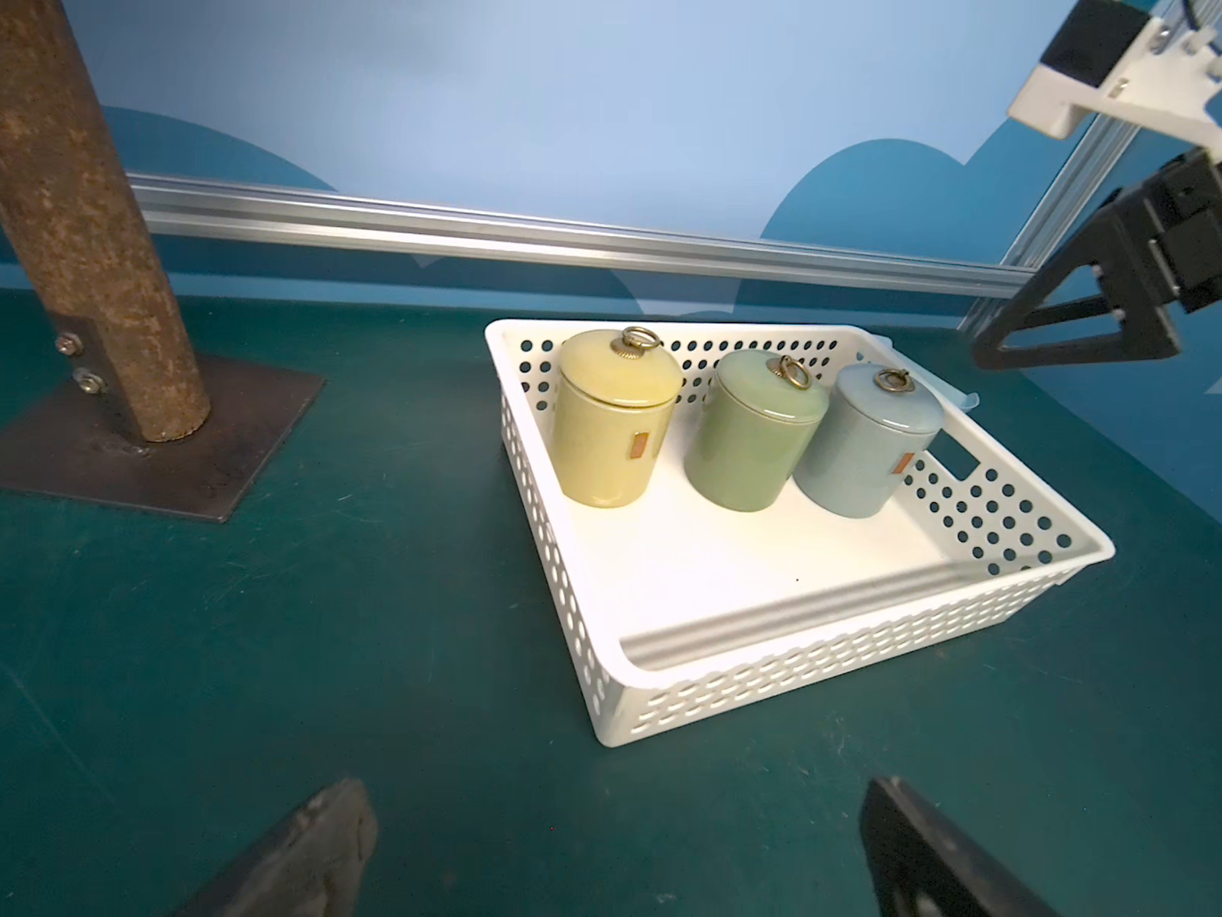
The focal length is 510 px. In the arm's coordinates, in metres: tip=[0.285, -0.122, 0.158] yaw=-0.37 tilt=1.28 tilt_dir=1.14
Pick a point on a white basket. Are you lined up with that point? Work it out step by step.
White basket: at (716, 606)
Where the gripper would land if lowered vertically: below the image
Gap right in the image ≈ 0.091 m
Gap up in the image ≈ 0.148 m
Image right, in the arm's axes = (cos(yaw), sin(yaw)) = (cos(-0.37), sin(-0.37)) = (0.932, -0.362)
Image up, in the arm's axes = (-sin(yaw), cos(yaw)) = (0.362, 0.932)
Move = gap right × image right + gap up × image up = 0.091 × (0.932, -0.362) + 0.148 × (0.362, 0.932) = (0.138, 0.105) m
New position = tip + move = (0.285, -0.122) + (0.138, 0.105) = (0.423, -0.017) m
Distance to move = √(0.138² + 0.105²) = 0.173 m
Lined up (within 0.02 m)? 0.173 ≥ 0.02, so no
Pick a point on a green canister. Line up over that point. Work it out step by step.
Green canister: at (767, 406)
Where the gripper would land if lowered vertically: below the image
Gap right in the image ≈ 0.109 m
Gap up in the image ≈ 0.232 m
Image right, in the arm's axes = (cos(yaw), sin(yaw)) = (cos(-0.37), sin(-0.37)) = (0.932, -0.362)
Image up, in the arm's axes = (-sin(yaw), cos(yaw)) = (0.362, 0.932)
Move = gap right × image right + gap up × image up = 0.109 × (0.932, -0.362) + 0.232 × (0.362, 0.932) = (0.186, 0.177) m
New position = tip + move = (0.285, -0.122) + (0.186, 0.177) = (0.471, 0.055) m
Distance to move = √(0.186² + 0.177²) = 0.257 m
Lined up already (within 0.02 m)? 0.257 ≥ 0.02, so no
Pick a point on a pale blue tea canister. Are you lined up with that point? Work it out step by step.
Pale blue tea canister: at (884, 415)
Where the gripper would land if lowered vertically: below the image
Gap right in the image ≈ 0.196 m
Gap up in the image ≈ 0.247 m
Image right, in the arm's axes = (cos(yaw), sin(yaw)) = (cos(-0.37), sin(-0.37)) = (0.932, -0.362)
Image up, in the arm's axes = (-sin(yaw), cos(yaw)) = (0.362, 0.932)
Move = gap right × image right + gap up × image up = 0.196 × (0.932, -0.362) + 0.247 × (0.362, 0.932) = (0.272, 0.159) m
New position = tip + move = (0.285, -0.122) + (0.272, 0.159) = (0.557, 0.037) m
Distance to move = √(0.272² + 0.159²) = 0.315 m
Lined up (within 0.02 m)? 0.315 ≥ 0.02, so no
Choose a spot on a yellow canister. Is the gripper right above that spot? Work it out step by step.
Yellow canister: at (620, 374)
Where the gripper would land if lowered vertically: below the image
Gap right in the image ≈ 0.014 m
Gap up in the image ≈ 0.230 m
Image right, in the arm's axes = (cos(yaw), sin(yaw)) = (cos(-0.37), sin(-0.37)) = (0.932, -0.362)
Image up, in the arm's axes = (-sin(yaw), cos(yaw)) = (0.362, 0.932)
Move = gap right × image right + gap up × image up = 0.014 × (0.932, -0.362) + 0.230 × (0.362, 0.932) = (0.096, 0.209) m
New position = tip + move = (0.285, -0.122) + (0.096, 0.209) = (0.381, 0.087) m
Distance to move = √(0.096² + 0.209²) = 0.230 m
Lined up (within 0.02 m)? 0.230 ≥ 0.02, so no
